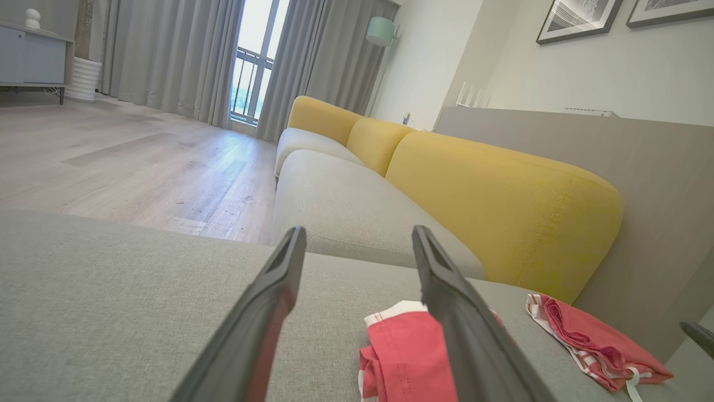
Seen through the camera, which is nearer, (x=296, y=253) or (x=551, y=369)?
(x=296, y=253)

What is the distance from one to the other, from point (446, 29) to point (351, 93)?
1625 mm

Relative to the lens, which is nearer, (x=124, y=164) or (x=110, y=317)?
(x=110, y=317)

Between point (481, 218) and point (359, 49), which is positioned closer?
point (481, 218)

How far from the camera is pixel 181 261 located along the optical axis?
12.08 inches

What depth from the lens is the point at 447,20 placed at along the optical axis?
6.774ft

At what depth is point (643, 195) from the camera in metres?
0.741

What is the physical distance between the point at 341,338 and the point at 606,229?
0.852 m

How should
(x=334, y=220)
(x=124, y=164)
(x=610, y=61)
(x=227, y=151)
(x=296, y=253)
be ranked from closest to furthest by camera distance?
(x=296, y=253) < (x=334, y=220) < (x=610, y=61) < (x=124, y=164) < (x=227, y=151)

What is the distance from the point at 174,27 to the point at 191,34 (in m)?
0.179

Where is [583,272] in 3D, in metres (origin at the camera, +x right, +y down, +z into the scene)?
(0.662, 0.174, 0.775)

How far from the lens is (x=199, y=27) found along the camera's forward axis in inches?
114.01

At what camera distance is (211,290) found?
27.5 cm

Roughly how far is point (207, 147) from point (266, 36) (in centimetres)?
184.8

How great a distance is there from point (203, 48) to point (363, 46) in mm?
1831

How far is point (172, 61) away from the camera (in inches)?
113.37

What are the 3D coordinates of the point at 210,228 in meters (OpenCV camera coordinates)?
(-0.596, 0.065, 1.103)

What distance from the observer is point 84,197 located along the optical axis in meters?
0.991

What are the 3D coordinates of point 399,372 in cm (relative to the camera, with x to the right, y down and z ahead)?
(3.3, 12.3, 20.8)

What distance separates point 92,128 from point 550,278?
2618 millimetres

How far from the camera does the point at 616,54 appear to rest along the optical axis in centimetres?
112.9

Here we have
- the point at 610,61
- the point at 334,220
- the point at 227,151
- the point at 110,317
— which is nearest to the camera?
the point at 110,317

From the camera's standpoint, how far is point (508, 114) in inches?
50.81
